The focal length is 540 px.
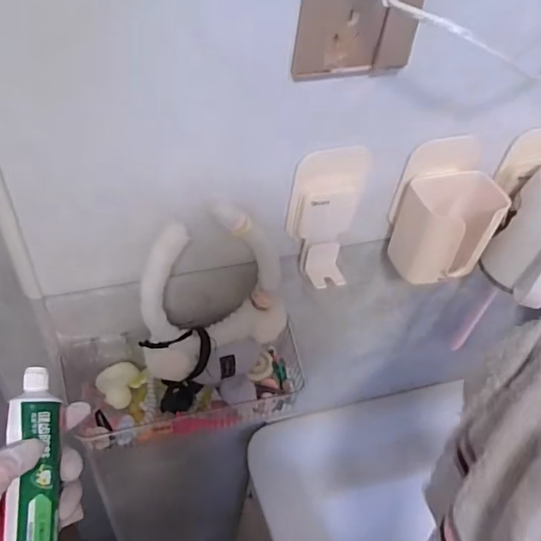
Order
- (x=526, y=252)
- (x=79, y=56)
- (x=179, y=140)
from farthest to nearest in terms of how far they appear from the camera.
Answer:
(x=526, y=252) → (x=179, y=140) → (x=79, y=56)

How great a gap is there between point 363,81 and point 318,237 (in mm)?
136

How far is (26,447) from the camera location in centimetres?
32.9

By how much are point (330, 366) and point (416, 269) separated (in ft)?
0.815

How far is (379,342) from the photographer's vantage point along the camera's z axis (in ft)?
2.408

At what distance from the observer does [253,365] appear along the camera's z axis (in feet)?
1.846

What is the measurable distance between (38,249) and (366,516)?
55.0 centimetres

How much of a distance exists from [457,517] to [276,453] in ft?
1.343

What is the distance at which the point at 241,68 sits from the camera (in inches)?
16.08

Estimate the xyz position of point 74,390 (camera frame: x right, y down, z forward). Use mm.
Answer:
(-207, 127, 529)

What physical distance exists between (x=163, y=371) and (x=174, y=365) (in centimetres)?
1.2

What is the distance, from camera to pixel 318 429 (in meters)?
0.778

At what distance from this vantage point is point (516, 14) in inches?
17.31

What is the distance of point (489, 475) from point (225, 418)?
0.878ft

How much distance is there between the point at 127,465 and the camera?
0.785 m

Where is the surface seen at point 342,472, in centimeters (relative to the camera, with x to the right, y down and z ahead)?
(9.8, 28.9, 74.0)

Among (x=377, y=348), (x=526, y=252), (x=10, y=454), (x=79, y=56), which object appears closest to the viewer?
(x=10, y=454)

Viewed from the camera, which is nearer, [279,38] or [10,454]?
[10,454]

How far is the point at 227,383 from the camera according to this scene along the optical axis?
1.781 feet

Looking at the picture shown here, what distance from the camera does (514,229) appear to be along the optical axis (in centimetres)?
54.5

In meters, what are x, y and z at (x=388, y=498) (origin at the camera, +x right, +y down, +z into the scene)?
(0.157, 0.316, 0.721)

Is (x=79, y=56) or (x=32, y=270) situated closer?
(x=79, y=56)

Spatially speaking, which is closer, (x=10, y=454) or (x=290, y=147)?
(x=10, y=454)
